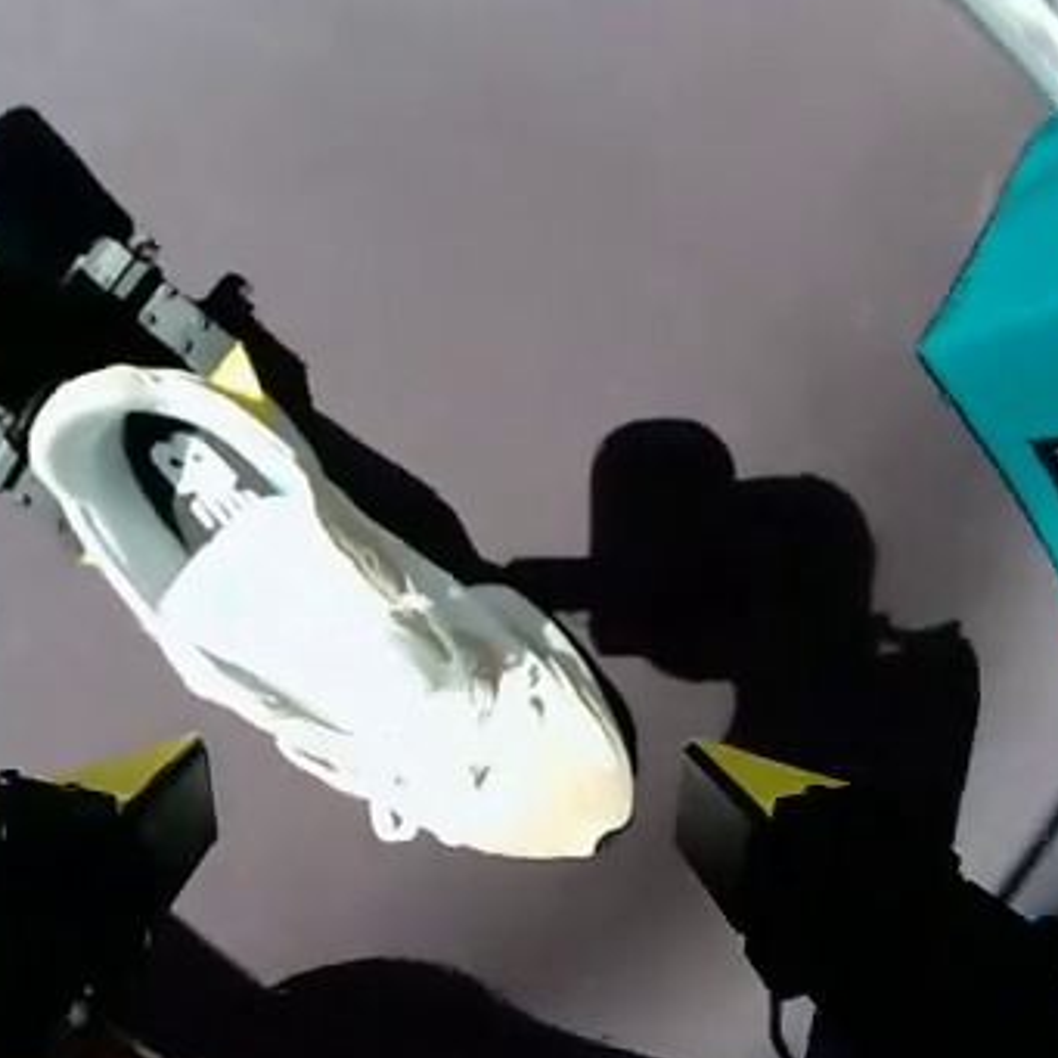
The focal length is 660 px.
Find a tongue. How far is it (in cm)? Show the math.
Position in the image: (268, 600)
Edge pixels: (211, 538), (389, 728)
Span in pixels = sqrt((389 - 211)**2 + (728 - 538)**2) = 260 px
Physical span ~ 8.5 cm
Depth = focal length * physical span / span in pixels = 660 * 8.5 / 260 = 21.6 cm
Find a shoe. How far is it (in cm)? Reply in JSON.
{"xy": [420, 693], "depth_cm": 20.8}
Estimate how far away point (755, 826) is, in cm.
7.9
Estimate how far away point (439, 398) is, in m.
0.30
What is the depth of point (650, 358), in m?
0.30
